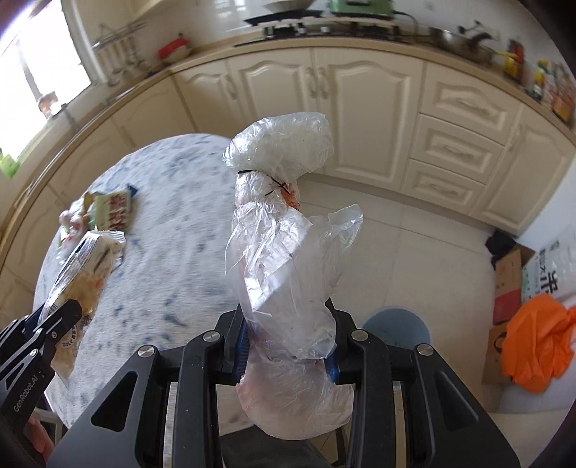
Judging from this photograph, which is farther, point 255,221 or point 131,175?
point 131,175

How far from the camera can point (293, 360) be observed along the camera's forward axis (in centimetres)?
8.5

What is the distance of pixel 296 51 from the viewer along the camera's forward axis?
57.7 centimetres

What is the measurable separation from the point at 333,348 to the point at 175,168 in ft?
1.070

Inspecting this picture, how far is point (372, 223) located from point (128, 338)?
38.54 inches

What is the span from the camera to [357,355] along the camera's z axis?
6.9 cm

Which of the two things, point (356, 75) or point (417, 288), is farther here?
point (417, 288)

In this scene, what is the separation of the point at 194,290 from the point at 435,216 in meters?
1.112

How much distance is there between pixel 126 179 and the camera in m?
0.330

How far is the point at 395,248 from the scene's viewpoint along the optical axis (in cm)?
86.6

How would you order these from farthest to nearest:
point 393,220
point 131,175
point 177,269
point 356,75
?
1. point 393,220
2. point 356,75
3. point 131,175
4. point 177,269

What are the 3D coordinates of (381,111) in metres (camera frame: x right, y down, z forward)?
(0.354, -0.452, 0.649)

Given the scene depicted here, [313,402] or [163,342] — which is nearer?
[313,402]

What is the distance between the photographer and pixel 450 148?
606 mm

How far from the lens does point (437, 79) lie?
433 millimetres

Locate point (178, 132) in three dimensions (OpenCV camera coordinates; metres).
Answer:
(-0.577, -0.577, 1.033)

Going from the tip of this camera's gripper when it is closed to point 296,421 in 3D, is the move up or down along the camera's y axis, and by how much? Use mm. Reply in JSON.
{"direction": "down", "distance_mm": 59}

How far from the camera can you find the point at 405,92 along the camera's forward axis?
540mm

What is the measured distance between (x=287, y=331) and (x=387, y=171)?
0.966 metres

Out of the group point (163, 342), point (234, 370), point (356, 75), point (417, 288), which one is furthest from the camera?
point (417, 288)

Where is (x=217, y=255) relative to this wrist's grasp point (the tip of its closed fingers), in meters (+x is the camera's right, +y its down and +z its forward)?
(-0.061, -0.020, 0.069)

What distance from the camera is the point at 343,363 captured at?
2.57 inches

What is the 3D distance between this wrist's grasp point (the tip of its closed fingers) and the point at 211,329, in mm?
75

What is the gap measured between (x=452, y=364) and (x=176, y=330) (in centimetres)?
92.9

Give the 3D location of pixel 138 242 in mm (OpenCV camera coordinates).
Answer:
(-177, 7, 230)

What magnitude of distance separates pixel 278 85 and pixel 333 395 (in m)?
0.941

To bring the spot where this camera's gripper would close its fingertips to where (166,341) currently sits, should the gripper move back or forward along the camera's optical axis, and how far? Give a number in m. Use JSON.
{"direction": "forward", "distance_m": 0.028}
